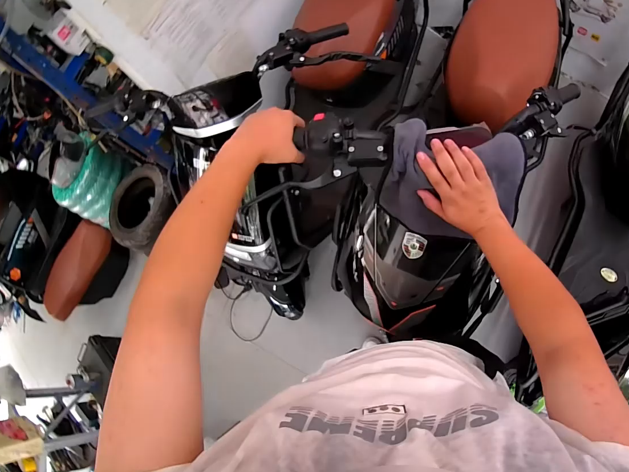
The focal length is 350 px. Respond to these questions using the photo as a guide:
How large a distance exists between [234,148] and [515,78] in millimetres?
845

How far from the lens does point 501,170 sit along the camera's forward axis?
0.491 meters

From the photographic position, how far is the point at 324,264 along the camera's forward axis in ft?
5.129

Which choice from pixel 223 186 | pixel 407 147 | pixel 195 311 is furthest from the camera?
pixel 407 147

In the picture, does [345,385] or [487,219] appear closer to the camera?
[345,385]

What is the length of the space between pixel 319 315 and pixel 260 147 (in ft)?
4.067

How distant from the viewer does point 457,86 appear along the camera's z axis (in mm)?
939

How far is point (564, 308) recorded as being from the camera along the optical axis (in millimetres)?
338

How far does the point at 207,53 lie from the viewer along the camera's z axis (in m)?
1.104

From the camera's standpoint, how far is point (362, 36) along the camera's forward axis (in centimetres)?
108.4

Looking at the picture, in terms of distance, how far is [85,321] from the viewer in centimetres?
175.2

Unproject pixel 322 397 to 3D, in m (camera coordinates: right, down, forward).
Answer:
(0.003, 0.167, 0.339)

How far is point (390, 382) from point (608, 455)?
0.792 ft

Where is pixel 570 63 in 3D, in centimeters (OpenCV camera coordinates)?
(135.2, -97.7, 137.4)

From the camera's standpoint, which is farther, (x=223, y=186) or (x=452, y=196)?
(x=452, y=196)

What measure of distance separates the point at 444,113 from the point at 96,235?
1857mm

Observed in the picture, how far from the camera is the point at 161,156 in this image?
1.407 meters

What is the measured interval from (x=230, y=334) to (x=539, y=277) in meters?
1.611

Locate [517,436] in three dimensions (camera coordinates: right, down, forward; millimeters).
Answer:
(152, 162, 210)

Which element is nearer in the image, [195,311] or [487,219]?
[195,311]

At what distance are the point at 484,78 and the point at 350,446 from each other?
998mm

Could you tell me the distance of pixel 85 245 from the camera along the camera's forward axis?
5.495 feet

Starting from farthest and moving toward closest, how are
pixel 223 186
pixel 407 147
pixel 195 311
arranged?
1. pixel 407 147
2. pixel 223 186
3. pixel 195 311
